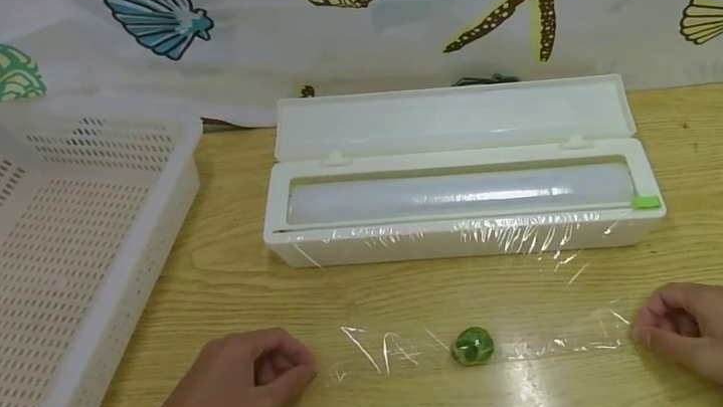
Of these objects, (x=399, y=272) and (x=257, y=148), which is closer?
(x=399, y=272)

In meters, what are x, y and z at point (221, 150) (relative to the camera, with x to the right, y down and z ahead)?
(-0.156, -0.066, 0.617)

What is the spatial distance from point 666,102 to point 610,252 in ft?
0.727

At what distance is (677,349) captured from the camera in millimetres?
390

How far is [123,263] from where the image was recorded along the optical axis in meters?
0.447

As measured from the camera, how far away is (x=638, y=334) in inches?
17.31

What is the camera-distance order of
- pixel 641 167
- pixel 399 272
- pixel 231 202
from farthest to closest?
pixel 231 202 > pixel 399 272 > pixel 641 167

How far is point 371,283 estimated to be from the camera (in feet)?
1.684

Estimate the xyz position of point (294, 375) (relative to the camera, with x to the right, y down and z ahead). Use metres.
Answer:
(-0.052, 0.150, 0.446)

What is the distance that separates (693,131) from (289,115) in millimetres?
430

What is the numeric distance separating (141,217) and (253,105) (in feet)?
0.648

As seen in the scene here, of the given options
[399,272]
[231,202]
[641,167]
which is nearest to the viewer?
[641,167]

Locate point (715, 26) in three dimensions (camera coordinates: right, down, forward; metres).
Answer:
(0.352, -0.195, 0.484)

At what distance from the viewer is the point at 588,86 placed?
1.590 ft

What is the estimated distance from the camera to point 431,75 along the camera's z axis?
1.822 ft

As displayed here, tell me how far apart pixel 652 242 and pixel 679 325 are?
0.305 ft

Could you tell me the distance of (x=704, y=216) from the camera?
497mm

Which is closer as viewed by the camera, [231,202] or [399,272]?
[399,272]

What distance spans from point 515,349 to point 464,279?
81 mm

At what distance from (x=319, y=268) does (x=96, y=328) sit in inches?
7.37

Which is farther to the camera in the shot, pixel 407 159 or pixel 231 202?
pixel 231 202

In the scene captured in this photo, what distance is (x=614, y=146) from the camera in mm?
459

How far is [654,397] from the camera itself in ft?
1.399
